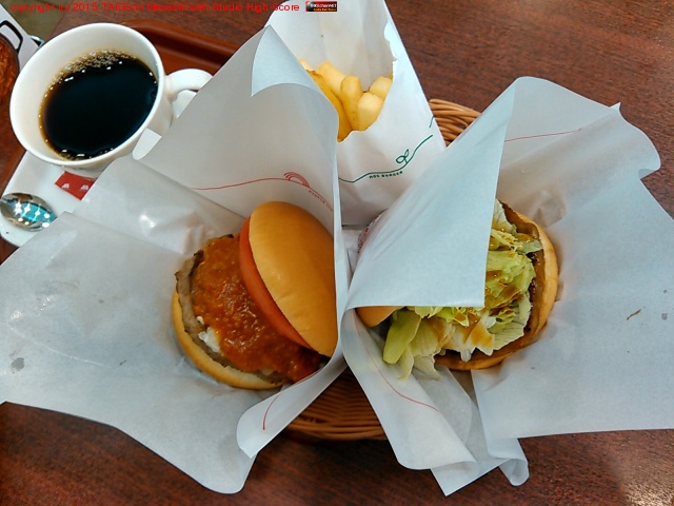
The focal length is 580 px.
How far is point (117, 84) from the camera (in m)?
0.310
